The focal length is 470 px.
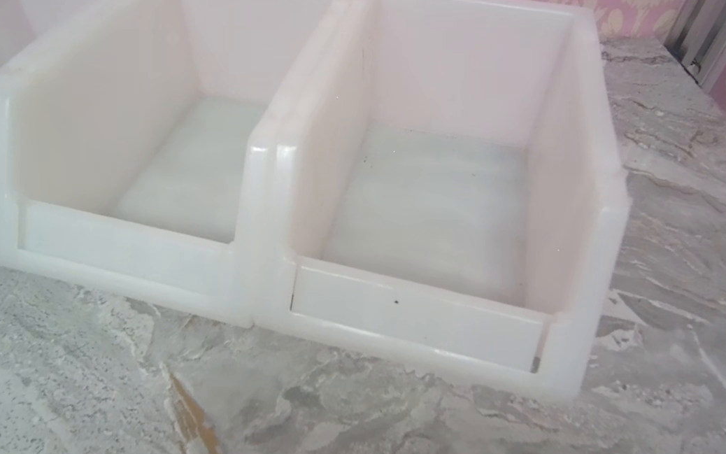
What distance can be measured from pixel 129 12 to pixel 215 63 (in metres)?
0.070

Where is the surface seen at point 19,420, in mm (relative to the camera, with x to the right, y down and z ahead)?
(-135, 72, 176)

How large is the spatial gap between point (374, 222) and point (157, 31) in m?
0.164

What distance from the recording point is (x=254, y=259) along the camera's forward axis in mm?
178

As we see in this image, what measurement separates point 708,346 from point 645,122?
6.47 inches

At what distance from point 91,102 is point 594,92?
22.9cm

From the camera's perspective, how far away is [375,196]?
0.273m

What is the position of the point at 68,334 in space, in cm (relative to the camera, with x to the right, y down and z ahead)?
(-13.1, 4.5, 20.3)

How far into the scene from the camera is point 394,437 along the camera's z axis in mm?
180

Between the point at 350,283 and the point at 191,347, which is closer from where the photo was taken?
the point at 350,283

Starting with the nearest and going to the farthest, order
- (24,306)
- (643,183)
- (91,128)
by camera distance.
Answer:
(24,306)
(91,128)
(643,183)

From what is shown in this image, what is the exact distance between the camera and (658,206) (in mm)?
273

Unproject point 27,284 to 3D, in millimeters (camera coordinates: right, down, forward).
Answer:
(-162, 26, 220)

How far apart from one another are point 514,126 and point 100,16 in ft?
0.774

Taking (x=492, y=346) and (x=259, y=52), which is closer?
(x=492, y=346)

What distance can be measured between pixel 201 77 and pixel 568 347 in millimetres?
278

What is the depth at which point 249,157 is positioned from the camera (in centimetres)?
17.5

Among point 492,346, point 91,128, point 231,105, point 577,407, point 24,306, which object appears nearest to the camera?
point 492,346

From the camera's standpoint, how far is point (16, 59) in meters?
0.205

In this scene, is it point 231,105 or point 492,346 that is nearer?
point 492,346

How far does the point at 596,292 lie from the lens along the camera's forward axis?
16.1 centimetres

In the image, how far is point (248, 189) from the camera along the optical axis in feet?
0.575

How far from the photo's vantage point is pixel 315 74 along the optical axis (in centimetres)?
20.6
